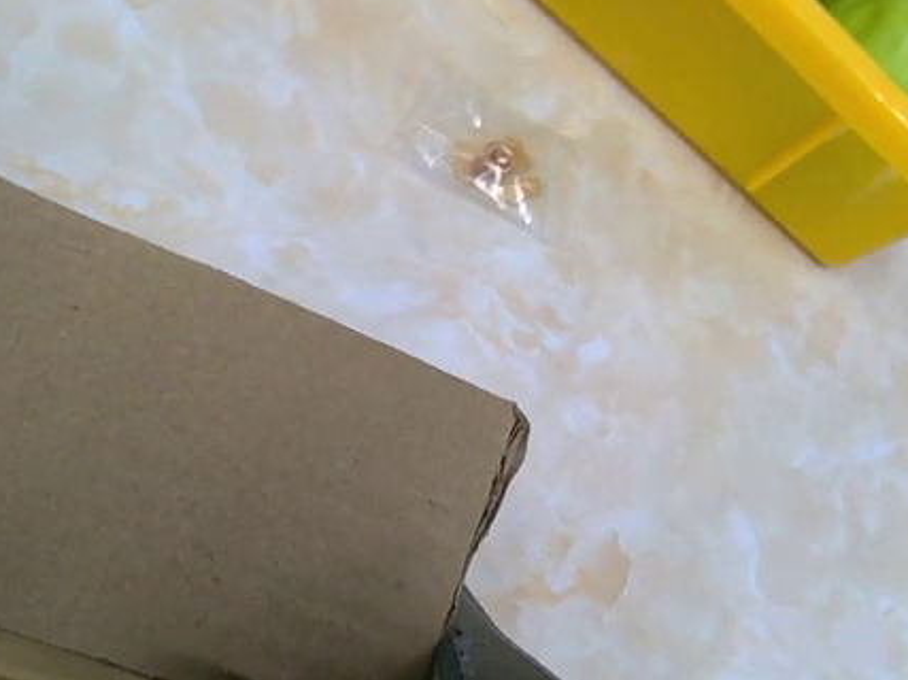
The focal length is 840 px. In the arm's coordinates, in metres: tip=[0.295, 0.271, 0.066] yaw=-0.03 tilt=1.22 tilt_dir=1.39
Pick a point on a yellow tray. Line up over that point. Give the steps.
Yellow tray: pixel (711, 32)
Spot straight below the gripper: (376, 578)
Error right in the picture ≈ 0.106 m
Error up in the picture ≈ 0.170 m
Picture right, in the arm's axes = (cos(yaw), sin(yaw)) = (cos(-0.03), sin(-0.03)) = (1.000, -0.030)
Picture up, in the arm's axes = (-sin(yaw), cos(yaw)) = (0.030, 1.000)
Move = error right × picture right + error up × picture up = 0.106 × (1.000, -0.030) + 0.170 × (0.030, 1.000) = (0.111, 0.167) m
New position = tip + move = (0.295, 0.271) + (0.111, 0.167) = (0.406, 0.438) m
Length of the move = √(0.111² + 0.167²) = 0.201 m
Lined up before the move (within 0.02 m)? 0.201 ≥ 0.02, so no
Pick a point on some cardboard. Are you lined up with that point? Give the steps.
Cardboard: pixel (3, 415)
Spot straight below the gripper: (376, 578)
Error right in the picture ≈ -0.061 m
Error up in the picture ≈ 0.012 m
Picture right, in the arm's axes = (cos(yaw), sin(yaw)) = (cos(-0.03), sin(-0.03)) = (1.000, -0.030)
Picture up, in the arm's axes = (-sin(yaw), cos(yaw)) = (0.030, 1.000)
Move = error right × picture right + error up × picture up = -0.061 × (1.000, -0.030) + 0.012 × (0.030, 1.000) = (-0.061, 0.014) m
New position = tip + move = (0.295, 0.271) + (-0.061, 0.014) = (0.234, 0.285) m
Length of the move = √((-0.061)² + 0.014²) = 0.063 m
Lined up (within 0.02 m)? 0.063 ≥ 0.02, so no
